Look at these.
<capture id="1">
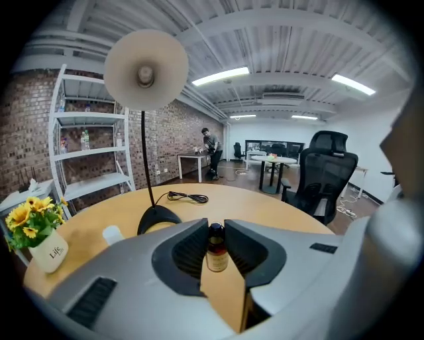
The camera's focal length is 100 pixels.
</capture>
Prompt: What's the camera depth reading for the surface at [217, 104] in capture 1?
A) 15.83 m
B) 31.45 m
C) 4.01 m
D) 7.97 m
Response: C

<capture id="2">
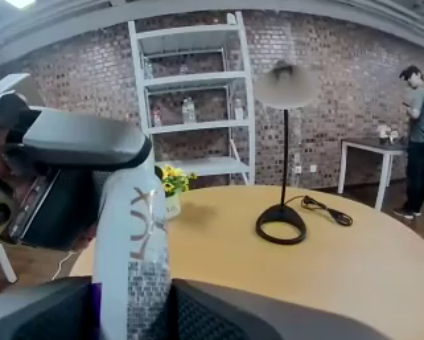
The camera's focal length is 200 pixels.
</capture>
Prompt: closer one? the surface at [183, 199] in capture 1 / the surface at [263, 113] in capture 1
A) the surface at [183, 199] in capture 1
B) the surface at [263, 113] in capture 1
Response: A

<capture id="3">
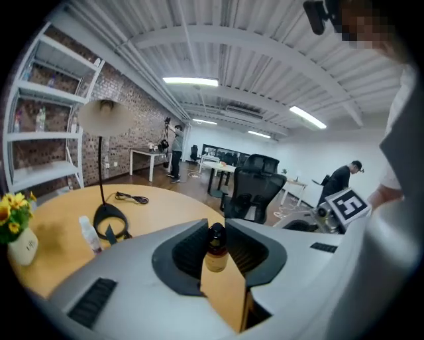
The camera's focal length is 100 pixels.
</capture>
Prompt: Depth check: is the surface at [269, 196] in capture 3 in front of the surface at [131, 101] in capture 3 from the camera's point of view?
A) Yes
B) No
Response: A

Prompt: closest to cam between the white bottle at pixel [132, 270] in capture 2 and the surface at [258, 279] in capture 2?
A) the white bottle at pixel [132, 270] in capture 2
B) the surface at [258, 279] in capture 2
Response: A

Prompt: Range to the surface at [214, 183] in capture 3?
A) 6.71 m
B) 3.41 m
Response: B

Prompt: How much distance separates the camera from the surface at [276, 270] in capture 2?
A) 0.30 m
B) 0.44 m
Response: B

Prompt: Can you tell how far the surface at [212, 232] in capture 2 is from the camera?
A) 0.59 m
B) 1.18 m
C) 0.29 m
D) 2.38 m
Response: A

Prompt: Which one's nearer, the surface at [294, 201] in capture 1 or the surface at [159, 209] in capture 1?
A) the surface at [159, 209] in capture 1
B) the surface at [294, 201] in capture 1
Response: A

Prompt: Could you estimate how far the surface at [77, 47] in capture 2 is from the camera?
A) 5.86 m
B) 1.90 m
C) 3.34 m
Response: B

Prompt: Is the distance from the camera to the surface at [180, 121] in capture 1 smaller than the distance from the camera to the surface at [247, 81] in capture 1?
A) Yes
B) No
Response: B

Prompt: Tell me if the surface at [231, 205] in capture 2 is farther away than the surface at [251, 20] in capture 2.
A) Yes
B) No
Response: B

